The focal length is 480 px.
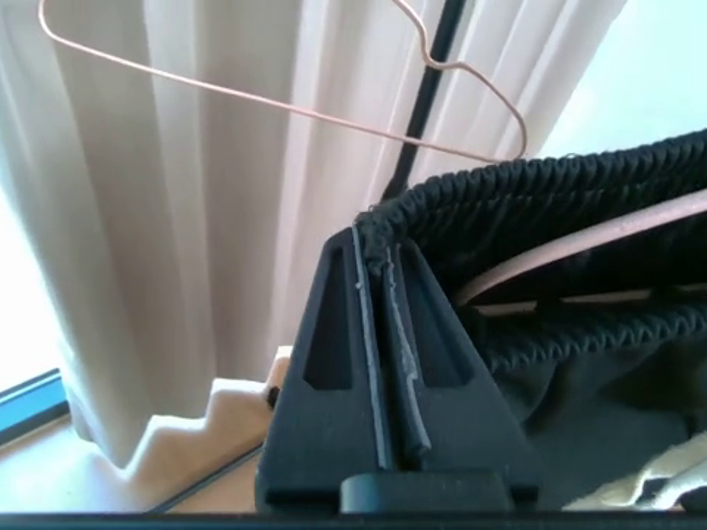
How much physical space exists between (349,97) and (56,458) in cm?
103.9

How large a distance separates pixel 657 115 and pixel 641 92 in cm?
7.8

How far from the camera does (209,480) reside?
3.598 ft

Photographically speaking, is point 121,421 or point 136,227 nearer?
point 136,227

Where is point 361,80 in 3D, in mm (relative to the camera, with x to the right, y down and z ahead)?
(14, -331, 853)

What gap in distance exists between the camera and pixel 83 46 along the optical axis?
0.556m

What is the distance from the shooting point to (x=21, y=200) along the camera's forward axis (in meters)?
0.581

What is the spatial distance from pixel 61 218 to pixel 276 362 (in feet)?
2.473

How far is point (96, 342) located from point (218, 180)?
35.3 centimetres

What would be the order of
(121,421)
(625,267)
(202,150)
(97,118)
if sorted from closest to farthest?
(625,267), (97,118), (202,150), (121,421)

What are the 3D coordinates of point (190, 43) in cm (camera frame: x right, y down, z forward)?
(-22.2, -30.4, 64.2)

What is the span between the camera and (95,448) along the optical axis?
43.63 inches

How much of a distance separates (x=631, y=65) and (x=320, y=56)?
3.128 feet

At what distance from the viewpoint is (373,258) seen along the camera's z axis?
12.2 cm

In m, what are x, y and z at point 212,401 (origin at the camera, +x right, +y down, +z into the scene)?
(-0.369, 0.357, 1.240)

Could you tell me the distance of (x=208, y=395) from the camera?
1185mm

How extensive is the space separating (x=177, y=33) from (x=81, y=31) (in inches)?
4.59

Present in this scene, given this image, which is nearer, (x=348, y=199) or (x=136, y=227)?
(x=136, y=227)

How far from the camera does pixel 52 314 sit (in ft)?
2.300

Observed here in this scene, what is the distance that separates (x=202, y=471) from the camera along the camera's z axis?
110.8 centimetres

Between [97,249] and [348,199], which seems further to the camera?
[348,199]

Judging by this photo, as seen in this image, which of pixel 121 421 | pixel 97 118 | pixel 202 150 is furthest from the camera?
pixel 121 421

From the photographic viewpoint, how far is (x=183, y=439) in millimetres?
1158
